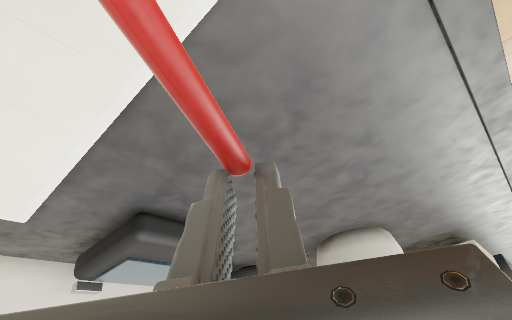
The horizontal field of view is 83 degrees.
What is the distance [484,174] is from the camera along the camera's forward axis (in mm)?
540

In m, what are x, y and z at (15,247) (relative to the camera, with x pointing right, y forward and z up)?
(-0.452, 0.546, -0.164)

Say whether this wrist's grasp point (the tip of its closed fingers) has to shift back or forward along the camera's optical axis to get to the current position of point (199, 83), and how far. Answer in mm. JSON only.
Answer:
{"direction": "back", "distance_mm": 54}

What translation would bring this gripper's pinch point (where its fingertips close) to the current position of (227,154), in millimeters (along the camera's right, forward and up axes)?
(-7, -28, 14)

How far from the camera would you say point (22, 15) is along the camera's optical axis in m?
0.21

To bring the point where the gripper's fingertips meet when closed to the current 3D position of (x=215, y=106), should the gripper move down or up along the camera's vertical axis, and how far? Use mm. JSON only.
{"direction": "up", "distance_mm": 31}

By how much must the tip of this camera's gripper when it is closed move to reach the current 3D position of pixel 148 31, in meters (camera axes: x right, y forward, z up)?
(-0.024, -0.073, 0.046)

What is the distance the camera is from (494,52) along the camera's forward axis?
30.0 centimetres

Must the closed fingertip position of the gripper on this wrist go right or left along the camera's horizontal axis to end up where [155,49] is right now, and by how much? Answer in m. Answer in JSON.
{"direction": "left", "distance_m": 0.023}

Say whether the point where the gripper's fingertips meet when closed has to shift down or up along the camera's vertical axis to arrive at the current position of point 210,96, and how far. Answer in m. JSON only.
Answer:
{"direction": "up", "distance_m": 0.034}

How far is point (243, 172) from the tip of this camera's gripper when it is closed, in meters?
0.02

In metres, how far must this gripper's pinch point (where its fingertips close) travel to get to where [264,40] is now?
0.16

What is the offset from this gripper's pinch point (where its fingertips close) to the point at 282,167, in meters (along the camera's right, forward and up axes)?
(0.045, 0.284, 0.000)

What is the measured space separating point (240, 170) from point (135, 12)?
7.8 cm

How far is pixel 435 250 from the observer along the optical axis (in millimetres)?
61

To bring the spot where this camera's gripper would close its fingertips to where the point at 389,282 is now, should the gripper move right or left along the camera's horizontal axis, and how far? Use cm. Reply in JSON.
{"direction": "right", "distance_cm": 3.1}

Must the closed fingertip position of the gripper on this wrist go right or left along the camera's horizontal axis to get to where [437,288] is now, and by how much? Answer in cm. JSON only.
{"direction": "right", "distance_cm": 3.9}

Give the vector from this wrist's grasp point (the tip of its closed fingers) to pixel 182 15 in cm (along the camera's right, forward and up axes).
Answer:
(-5.1, 6.9, 12.1)
